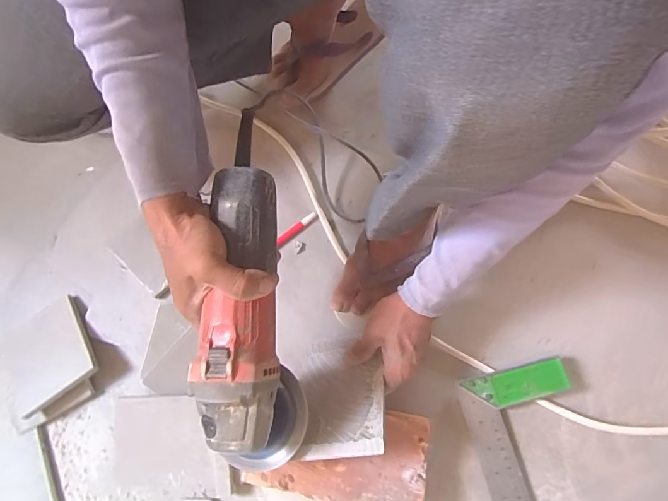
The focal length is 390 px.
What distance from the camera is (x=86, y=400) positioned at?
477mm

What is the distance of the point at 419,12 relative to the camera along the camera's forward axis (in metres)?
0.125

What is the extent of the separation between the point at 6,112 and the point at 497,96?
0.456 meters

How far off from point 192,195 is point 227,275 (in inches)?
3.36

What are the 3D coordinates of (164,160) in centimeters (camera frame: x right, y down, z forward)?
(-13.6, -7.2, 31.6)

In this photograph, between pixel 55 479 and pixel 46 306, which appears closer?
pixel 55 479

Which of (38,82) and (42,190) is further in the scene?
(42,190)

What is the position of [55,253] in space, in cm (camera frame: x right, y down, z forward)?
(-38.7, 0.4, 54.9)

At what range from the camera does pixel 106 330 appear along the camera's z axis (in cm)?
50.0

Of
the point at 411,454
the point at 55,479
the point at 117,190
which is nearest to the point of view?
the point at 411,454

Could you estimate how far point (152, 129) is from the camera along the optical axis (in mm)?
312

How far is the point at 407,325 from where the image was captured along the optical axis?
0.398 meters

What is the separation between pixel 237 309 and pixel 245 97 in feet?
1.376

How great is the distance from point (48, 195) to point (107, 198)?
9.2 cm

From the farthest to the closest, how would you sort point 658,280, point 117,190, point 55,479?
point 117,190, point 658,280, point 55,479

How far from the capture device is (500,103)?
132 millimetres

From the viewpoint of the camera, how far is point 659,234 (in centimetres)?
51.7

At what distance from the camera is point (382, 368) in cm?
41.9

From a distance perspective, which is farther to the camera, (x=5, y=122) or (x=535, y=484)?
(x=535, y=484)

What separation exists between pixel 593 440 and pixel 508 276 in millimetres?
208

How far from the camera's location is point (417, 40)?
0.135 meters

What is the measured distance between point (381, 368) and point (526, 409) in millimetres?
190

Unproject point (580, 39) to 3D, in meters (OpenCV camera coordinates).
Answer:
(0.068, -0.058, 0.107)
